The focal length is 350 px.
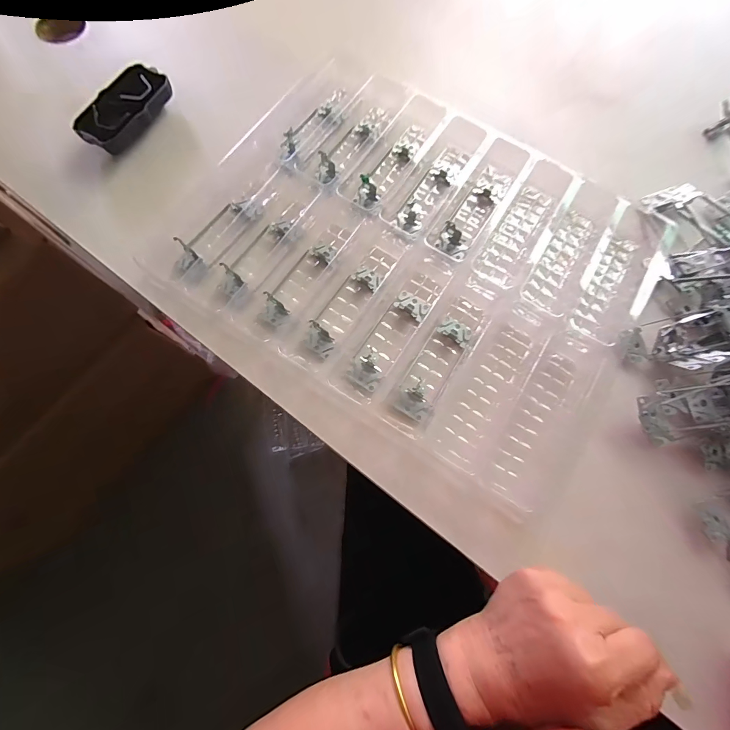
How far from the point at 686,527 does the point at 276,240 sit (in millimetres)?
466

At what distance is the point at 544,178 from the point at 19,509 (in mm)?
1267

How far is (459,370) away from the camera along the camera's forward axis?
0.337 m

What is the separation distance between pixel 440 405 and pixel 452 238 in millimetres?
178

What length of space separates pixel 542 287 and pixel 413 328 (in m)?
0.144

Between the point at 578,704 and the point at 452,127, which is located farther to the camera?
the point at 452,127

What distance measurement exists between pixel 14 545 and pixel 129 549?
328mm

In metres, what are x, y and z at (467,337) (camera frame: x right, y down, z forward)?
(0.102, -0.028, 0.346)

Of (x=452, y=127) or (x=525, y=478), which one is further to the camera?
(x=452, y=127)

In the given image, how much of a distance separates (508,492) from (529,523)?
30mm

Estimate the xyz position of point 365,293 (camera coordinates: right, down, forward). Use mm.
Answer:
(1, -72, 355)

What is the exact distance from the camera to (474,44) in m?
0.473

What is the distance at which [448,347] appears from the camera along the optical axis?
0.343 meters

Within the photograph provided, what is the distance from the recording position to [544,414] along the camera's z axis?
331mm

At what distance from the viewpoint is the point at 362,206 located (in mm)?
379

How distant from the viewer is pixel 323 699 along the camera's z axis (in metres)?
0.276

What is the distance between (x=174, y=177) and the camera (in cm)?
37.8

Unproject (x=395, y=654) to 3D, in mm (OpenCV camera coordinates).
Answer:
(25, 236, 290)

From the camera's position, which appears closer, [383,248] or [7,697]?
[383,248]

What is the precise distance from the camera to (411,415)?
32.4 centimetres

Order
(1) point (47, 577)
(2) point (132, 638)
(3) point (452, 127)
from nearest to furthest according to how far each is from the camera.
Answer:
(3) point (452, 127), (1) point (47, 577), (2) point (132, 638)

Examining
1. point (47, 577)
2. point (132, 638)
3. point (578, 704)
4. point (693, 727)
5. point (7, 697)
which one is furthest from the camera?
point (132, 638)

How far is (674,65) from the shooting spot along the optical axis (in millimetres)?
447
